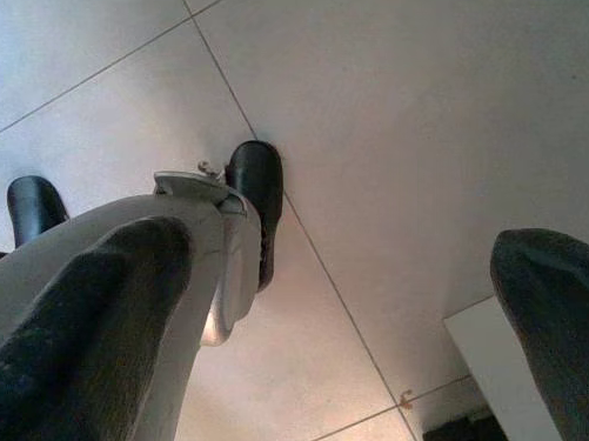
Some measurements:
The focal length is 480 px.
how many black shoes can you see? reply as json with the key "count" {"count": 2}
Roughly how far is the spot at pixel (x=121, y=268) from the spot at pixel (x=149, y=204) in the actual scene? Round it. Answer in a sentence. The spot at pixel (x=121, y=268) and the spot at pixel (x=149, y=204) sit about 15 cm from each other.
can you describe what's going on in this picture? it's a view looking down at a floor of large pale tiles with thin dark lines between them. dark, fabric-looking fingers reach in from the bottom left and the right, and a light grey curved object sits behind the left one. there's also a white boxy thing near the lower right.
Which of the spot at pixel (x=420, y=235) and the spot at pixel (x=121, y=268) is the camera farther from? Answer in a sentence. Seen from the camera, of the spot at pixel (x=420, y=235) and the spot at pixel (x=121, y=268) the further one is the spot at pixel (x=420, y=235).
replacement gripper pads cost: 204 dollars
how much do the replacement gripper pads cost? 204 dollars
